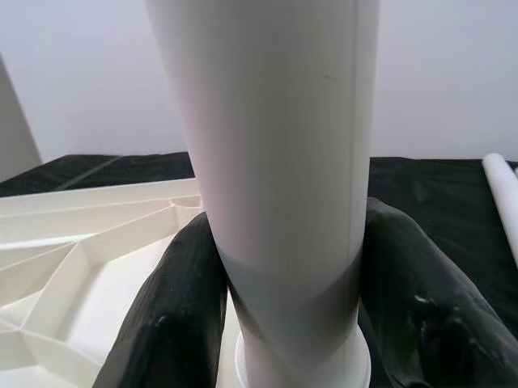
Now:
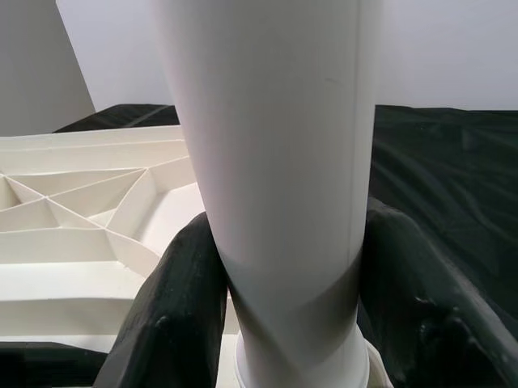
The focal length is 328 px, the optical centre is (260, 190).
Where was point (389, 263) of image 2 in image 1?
on the gripper
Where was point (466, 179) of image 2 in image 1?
hidden
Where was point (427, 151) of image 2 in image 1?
hidden
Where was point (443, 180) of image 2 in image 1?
hidden
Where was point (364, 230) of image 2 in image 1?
on the gripper
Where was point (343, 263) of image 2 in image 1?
on the gripper
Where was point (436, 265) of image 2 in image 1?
on the gripper
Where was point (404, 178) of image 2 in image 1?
hidden
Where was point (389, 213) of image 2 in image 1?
on the gripper
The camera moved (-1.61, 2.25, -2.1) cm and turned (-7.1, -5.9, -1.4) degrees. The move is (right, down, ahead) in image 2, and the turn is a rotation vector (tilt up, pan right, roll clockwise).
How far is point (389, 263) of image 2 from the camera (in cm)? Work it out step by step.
Match in image 1: it moves with the camera, so can't triangulate
Depth by eye ≈ 6.4 cm
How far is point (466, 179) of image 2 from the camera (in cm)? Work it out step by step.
Match in image 1: hidden, so can't triangulate
Depth by eye ≈ 41.7 cm
